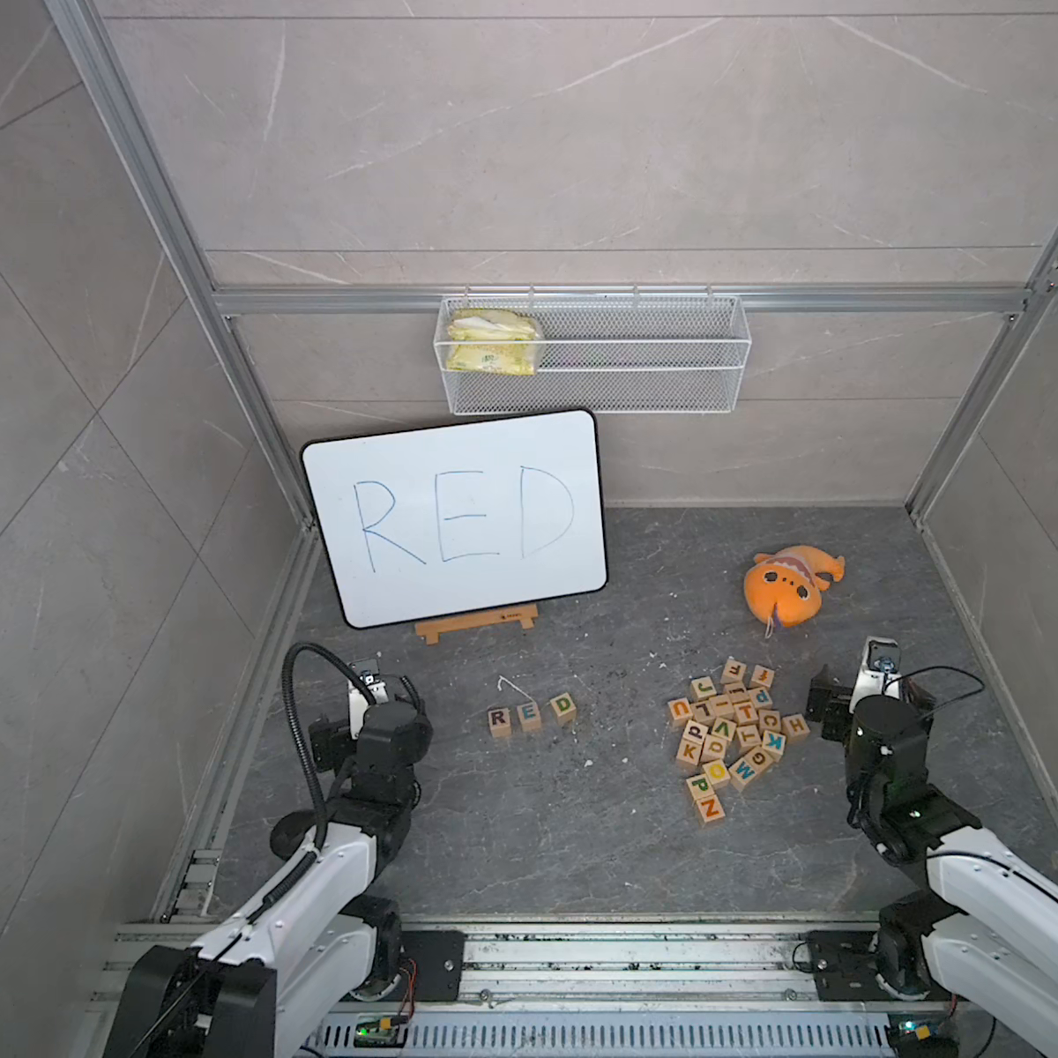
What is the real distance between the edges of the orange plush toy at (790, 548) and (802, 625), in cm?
13.2
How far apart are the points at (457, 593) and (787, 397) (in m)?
0.639
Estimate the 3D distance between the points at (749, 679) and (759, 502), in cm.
43.5
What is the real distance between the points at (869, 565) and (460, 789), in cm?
79.4
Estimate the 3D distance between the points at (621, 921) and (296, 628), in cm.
67.9
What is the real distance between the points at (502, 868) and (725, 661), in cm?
44.1
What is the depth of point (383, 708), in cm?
70.0
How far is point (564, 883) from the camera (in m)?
0.814
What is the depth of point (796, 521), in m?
1.215
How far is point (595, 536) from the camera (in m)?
0.998
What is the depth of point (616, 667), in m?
1.010
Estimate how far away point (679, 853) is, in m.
0.838
